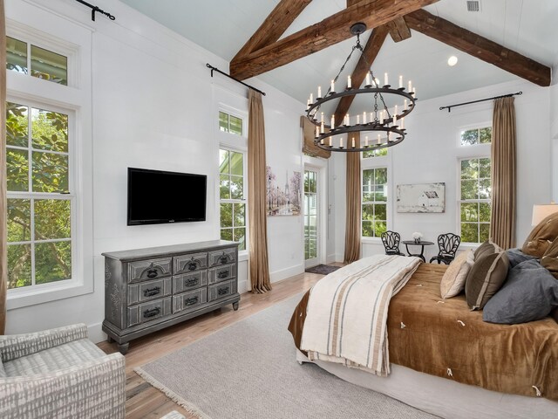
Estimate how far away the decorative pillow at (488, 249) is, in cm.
251.0
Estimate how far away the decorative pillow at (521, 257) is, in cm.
243.0
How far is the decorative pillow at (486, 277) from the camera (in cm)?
189.9
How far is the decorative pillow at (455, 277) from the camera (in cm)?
220.9
